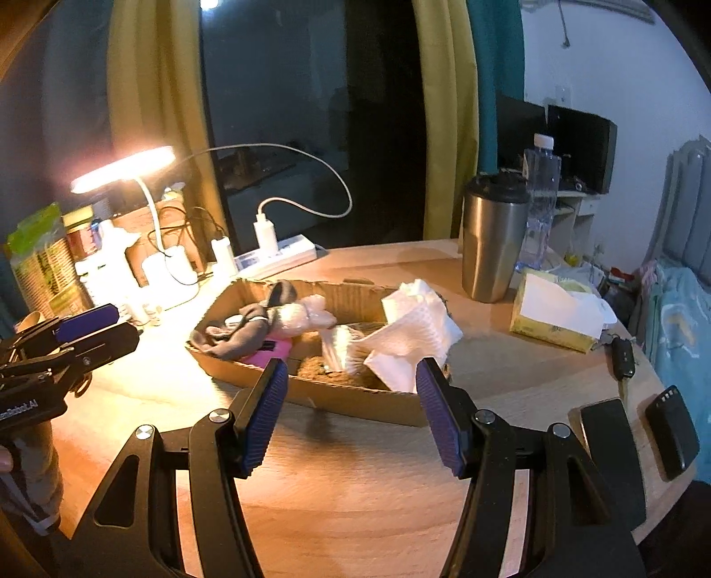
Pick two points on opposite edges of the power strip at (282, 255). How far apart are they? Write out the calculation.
Physical size: about 14.4 cm
Opposite edges: (238, 271), (314, 245)
Size in pixels = sqrt((314 - 238)^2 + (271 - 245)^2) = 80 px
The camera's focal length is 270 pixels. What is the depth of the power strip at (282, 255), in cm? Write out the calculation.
Depth = focal length * physical size / size in pixels = 270 * 14.4 / 80 = 48.6 cm
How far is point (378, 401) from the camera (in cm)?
20.0
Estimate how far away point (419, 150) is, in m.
0.89
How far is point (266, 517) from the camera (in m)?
0.16
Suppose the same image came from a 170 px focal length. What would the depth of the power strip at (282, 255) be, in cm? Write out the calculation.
Depth = focal length * physical size / size in pixels = 170 * 14.4 / 80 = 30.6 cm
